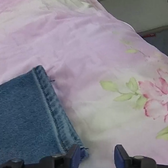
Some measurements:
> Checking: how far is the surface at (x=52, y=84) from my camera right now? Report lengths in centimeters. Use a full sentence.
Looking through the camera, the surface at (x=52, y=84) is about 26.4 cm away.
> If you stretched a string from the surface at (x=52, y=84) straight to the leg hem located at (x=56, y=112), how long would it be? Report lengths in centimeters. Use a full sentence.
Measured in 3D, the distance from the surface at (x=52, y=84) to the leg hem located at (x=56, y=112) is 5.7 cm.
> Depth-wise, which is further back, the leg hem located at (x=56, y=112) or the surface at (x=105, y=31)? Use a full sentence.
Checking the leg hem located at (x=56, y=112) against the surface at (x=105, y=31), the farther from the camera turns out to be the surface at (x=105, y=31).
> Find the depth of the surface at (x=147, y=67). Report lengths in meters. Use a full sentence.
The camera is separated from the surface at (x=147, y=67) by 0.255 m.
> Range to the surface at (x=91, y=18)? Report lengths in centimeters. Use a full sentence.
The surface at (x=91, y=18) lies at roughly 38.3 cm from the camera.
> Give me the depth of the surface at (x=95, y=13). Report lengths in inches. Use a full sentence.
The camera is separated from the surface at (x=95, y=13) by 18.8 in.
